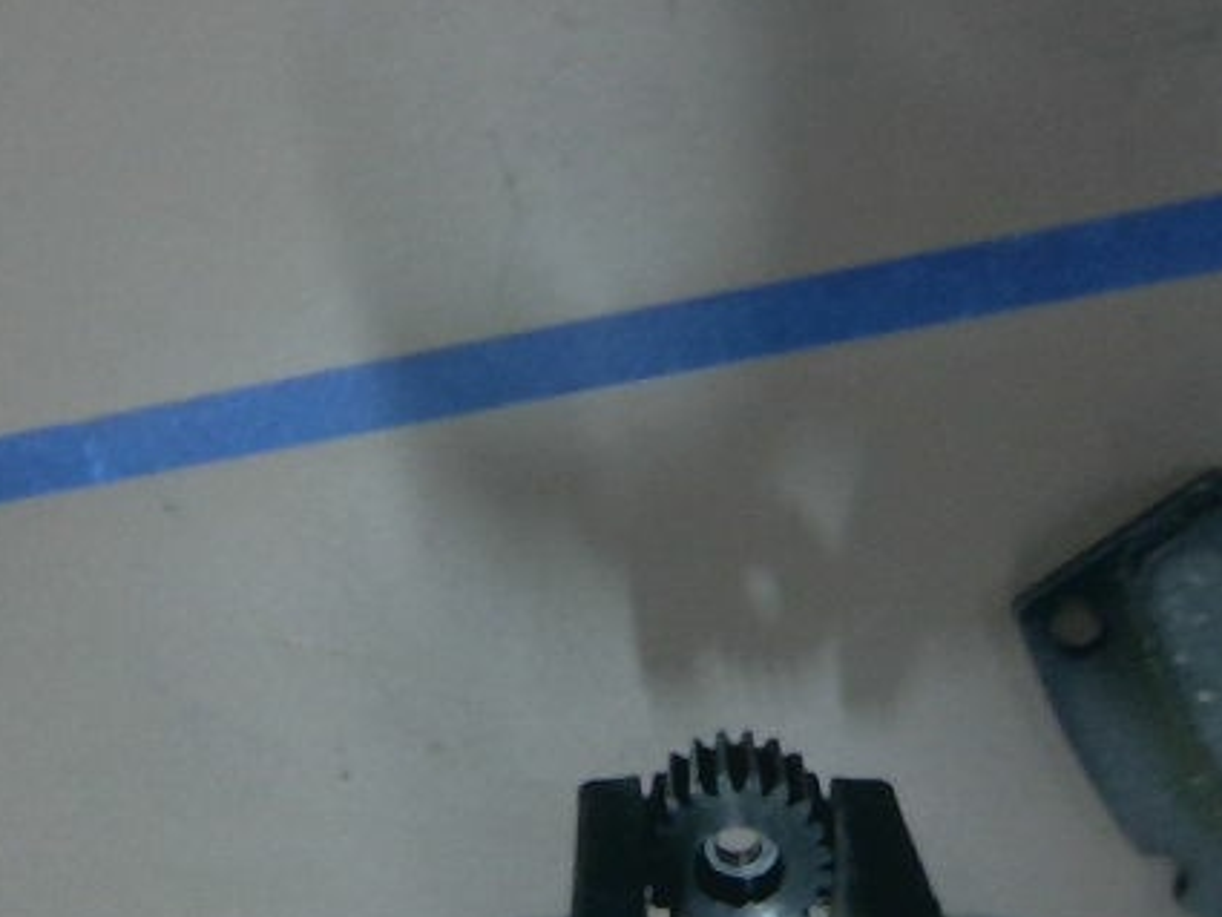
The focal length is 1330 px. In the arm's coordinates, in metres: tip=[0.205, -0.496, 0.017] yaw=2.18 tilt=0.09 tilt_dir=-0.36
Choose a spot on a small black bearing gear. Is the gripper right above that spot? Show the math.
Small black bearing gear: at (740, 863)
Where the gripper would land: (735, 862)
Offset right in the picture ≈ 0.001 m
Offset up in the picture ≈ 0.008 m
Picture right, in the arm's axes = (cos(yaw), sin(yaw)) = (cos(2.18), sin(2.18)) = (-0.572, 0.820)
Picture up, in the arm's axes = (-sin(yaw), cos(yaw)) = (-0.820, -0.572)
Move = offset right × picture right + offset up × picture up = 0.001 × (-0.572, 0.820) + 0.008 × (-0.820, -0.572) = (-0.007, -0.004) m
Goal = tip + move = (0.205, -0.496) + (-0.007, -0.004) = (0.198, -0.500) m
Length of the move = √((-0.007)² + (-0.004)²) = 0.008 m
Lined up (within 0.02 m)? 0.008 < 0.02, so yes
